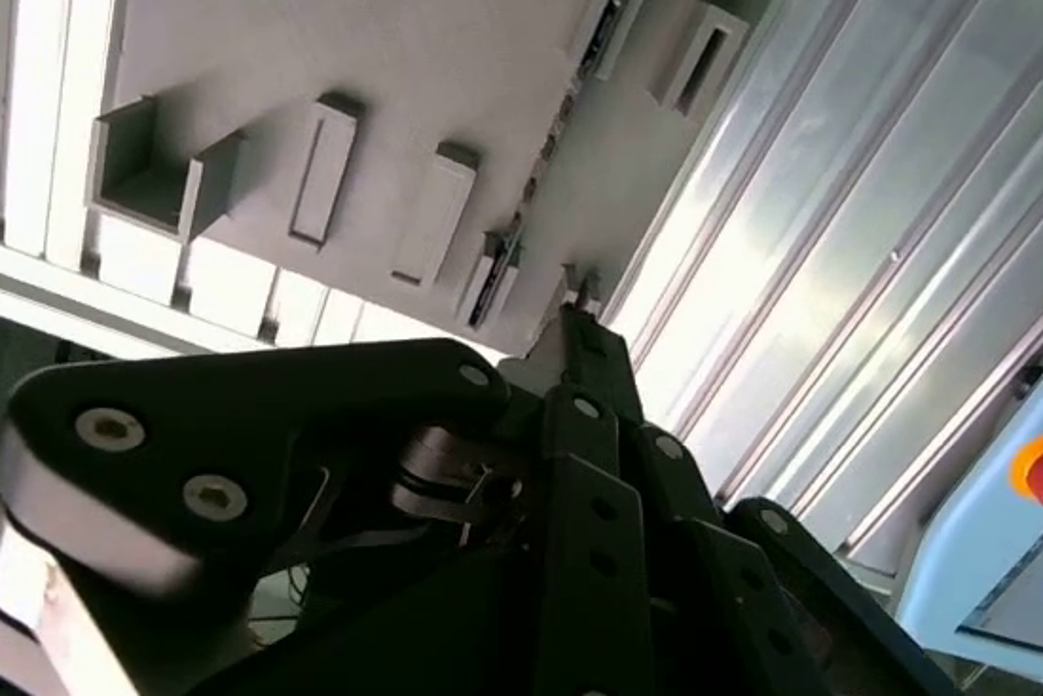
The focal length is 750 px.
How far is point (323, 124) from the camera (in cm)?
27.6
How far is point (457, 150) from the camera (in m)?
0.291
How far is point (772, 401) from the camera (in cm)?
35.6
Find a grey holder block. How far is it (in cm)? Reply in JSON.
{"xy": [173, 198], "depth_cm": 28.7}
